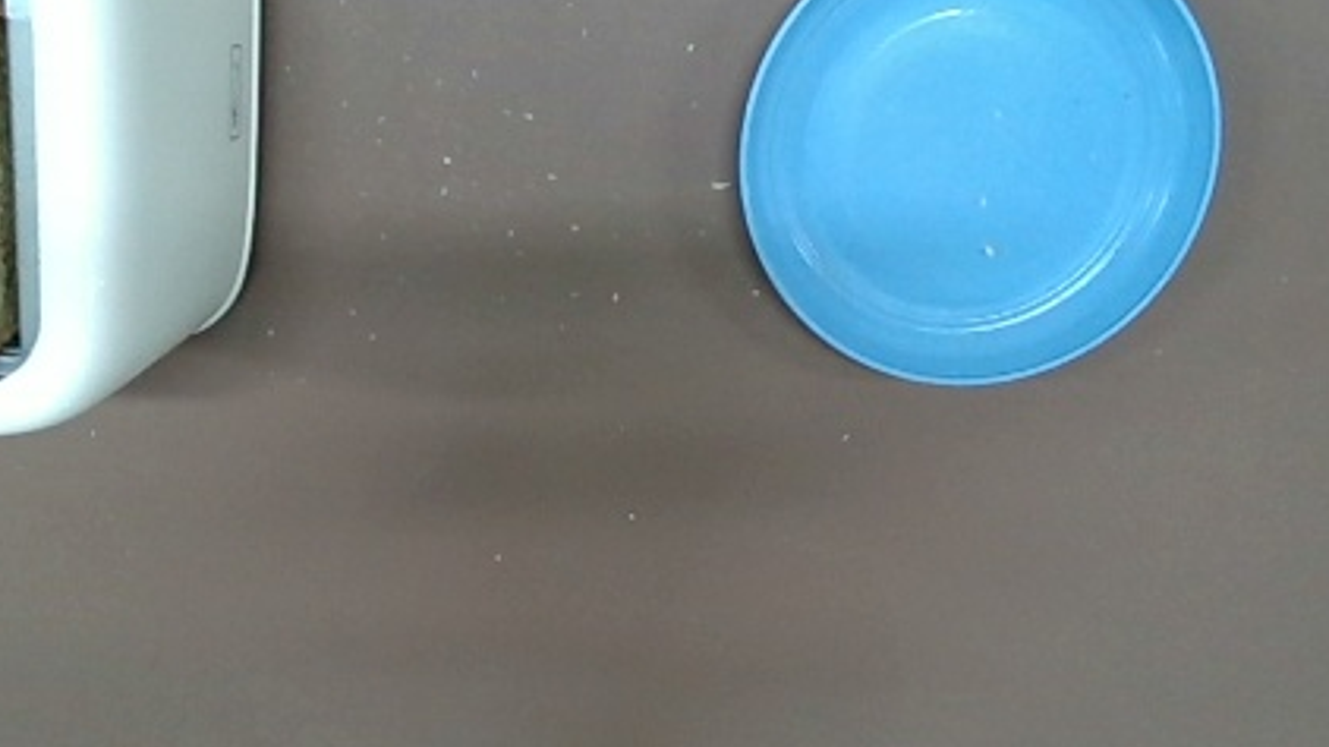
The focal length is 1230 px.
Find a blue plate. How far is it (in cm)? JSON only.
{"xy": [984, 105], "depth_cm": 51.4}
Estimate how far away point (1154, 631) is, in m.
0.59
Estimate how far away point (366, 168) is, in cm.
53.4
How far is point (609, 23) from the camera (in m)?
0.51
